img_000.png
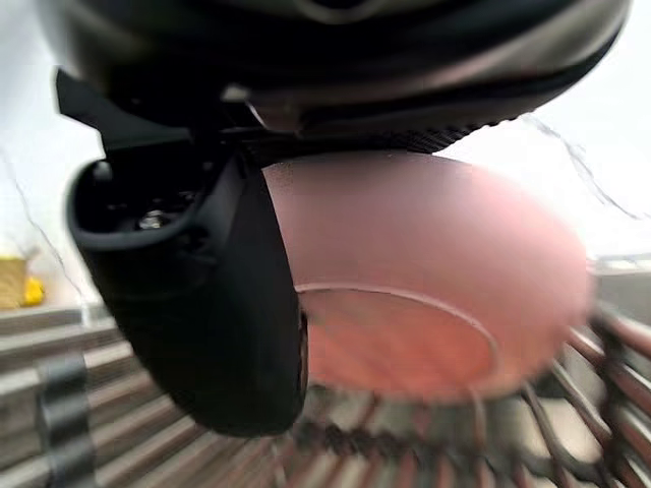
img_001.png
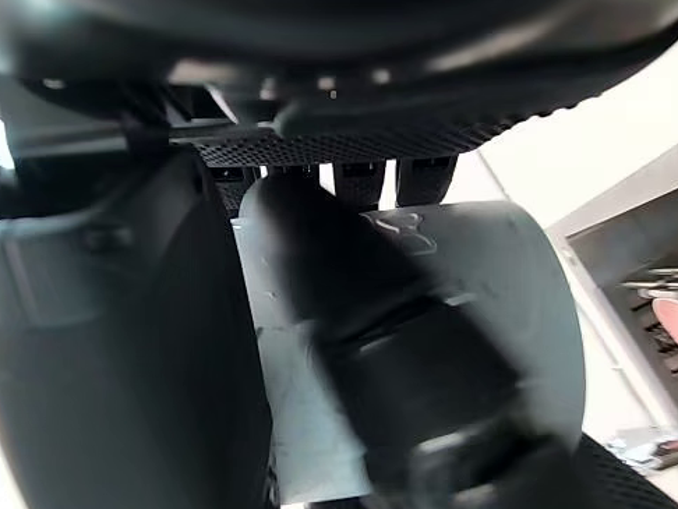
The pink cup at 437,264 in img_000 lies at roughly 4 inches from the camera.
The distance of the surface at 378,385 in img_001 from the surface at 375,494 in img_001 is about 1 inch.
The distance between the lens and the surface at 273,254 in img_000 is 3 inches.
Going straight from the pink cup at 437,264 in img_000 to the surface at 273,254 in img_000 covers 2 inches.
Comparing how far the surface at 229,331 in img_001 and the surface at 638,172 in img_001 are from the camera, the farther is the surface at 638,172 in img_001.
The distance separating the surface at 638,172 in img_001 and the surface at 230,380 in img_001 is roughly 13 inches.
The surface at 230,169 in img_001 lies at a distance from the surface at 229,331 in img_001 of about 2 inches.
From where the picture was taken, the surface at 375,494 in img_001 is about 3 inches away.
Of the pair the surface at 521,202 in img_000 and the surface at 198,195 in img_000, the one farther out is the surface at 521,202 in img_000.
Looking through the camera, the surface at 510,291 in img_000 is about 4 inches away.
